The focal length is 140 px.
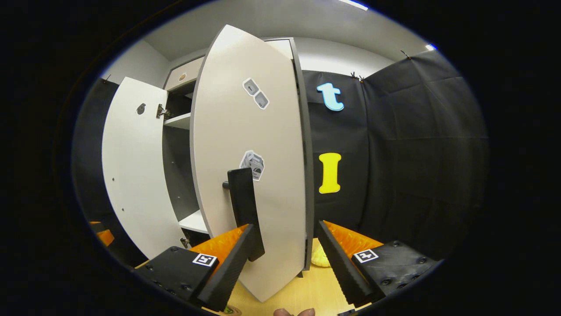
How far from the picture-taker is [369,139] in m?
0.965

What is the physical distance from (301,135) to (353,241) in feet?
0.951

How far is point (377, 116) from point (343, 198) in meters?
0.779

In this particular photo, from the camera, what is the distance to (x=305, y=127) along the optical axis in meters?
0.329

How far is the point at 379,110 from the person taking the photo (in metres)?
0.800

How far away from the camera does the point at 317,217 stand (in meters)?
1.013

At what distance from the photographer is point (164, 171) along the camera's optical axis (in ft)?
1.209

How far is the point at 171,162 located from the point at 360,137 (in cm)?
120.4

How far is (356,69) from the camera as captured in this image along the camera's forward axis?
37.82 inches

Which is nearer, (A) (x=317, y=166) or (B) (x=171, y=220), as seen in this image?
(B) (x=171, y=220)

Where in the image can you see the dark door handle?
(244, 210)

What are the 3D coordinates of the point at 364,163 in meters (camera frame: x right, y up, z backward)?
(0.665, -0.023, -0.983)

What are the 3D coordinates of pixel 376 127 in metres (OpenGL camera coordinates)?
(0.730, 0.296, -0.871)

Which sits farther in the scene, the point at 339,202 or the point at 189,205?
the point at 339,202

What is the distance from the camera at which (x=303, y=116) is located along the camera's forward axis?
32.6 cm

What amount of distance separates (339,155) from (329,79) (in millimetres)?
723

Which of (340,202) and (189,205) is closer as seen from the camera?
(189,205)

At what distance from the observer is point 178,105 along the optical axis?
0.425 metres
